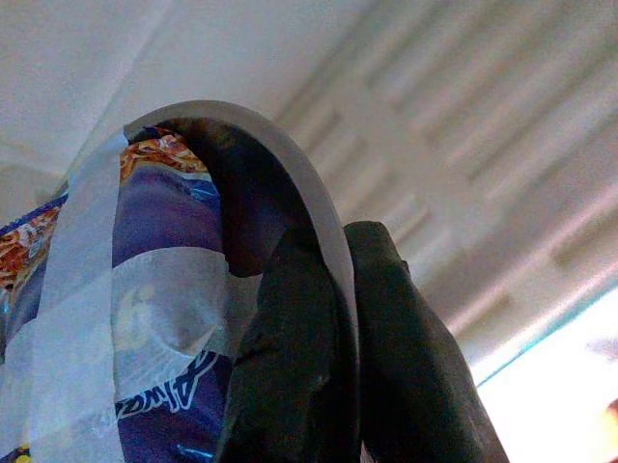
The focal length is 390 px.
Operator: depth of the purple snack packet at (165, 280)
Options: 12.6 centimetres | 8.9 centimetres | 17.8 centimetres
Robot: 8.9 centimetres
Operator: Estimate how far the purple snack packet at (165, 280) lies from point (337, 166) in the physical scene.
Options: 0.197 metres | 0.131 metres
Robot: 0.197 metres
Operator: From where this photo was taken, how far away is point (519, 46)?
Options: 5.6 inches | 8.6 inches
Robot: 8.6 inches
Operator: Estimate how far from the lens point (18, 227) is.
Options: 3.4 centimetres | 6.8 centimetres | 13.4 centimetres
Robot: 13.4 centimetres
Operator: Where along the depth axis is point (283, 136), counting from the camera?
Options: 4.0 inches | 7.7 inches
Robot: 4.0 inches
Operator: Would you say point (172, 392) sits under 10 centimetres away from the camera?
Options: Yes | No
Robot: Yes
